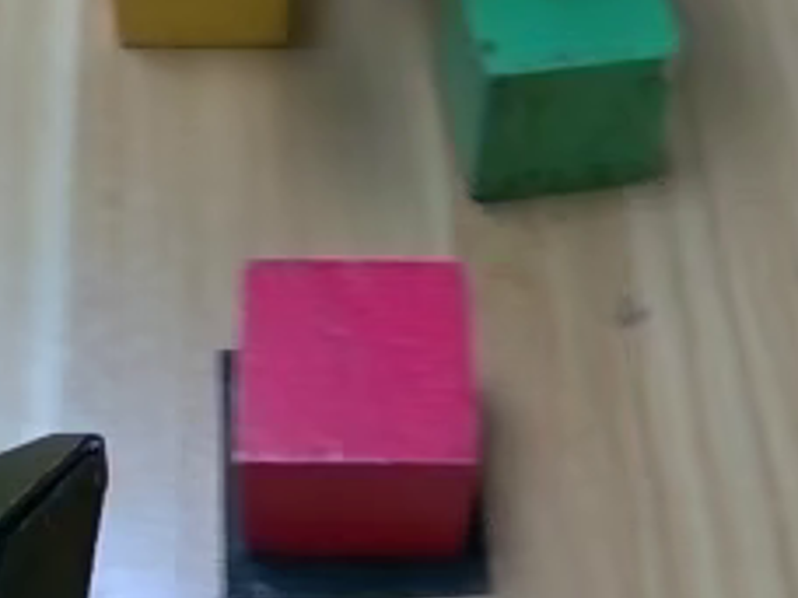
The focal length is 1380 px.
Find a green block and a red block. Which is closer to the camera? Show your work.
Green block: at (558, 36), depth ≈ 27.5 cm
Red block: at (355, 372), depth ≈ 23.6 cm
Compare the depths: 23.6 < 27.5
Answer: red block
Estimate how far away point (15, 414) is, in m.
0.270
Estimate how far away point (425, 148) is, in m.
0.305
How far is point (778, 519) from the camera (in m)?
0.261
